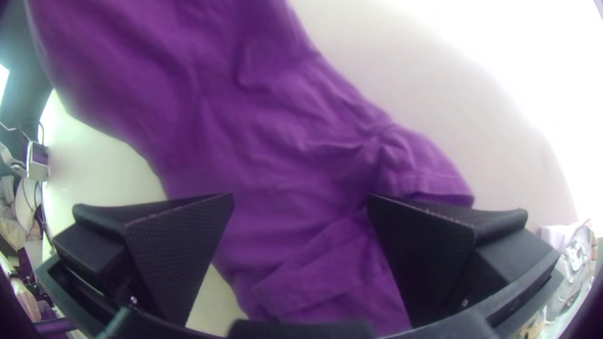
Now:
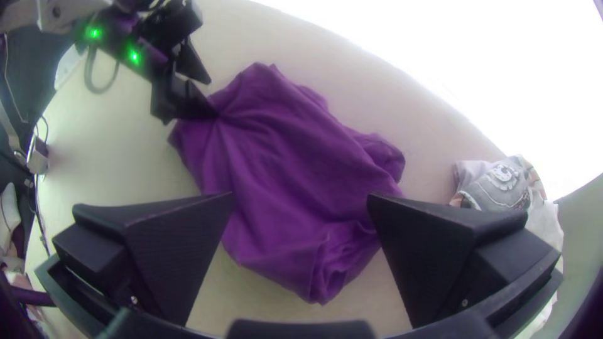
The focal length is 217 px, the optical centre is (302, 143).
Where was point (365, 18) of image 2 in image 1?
out of view
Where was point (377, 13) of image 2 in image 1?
out of view
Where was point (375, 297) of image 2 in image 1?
out of view
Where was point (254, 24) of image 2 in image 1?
out of view
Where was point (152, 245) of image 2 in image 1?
on the gripper
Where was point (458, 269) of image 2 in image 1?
on the gripper
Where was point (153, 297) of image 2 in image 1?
on the gripper
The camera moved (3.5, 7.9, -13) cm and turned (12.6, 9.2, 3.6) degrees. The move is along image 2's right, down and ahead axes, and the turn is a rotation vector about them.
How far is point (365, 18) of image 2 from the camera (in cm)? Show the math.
Match in image 1: out of view, so can't triangulate
Depth by eye ≈ 42.0 cm
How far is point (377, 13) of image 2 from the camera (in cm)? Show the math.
Match in image 1: out of view, so can't triangulate
Depth by eye ≈ 44.1 cm
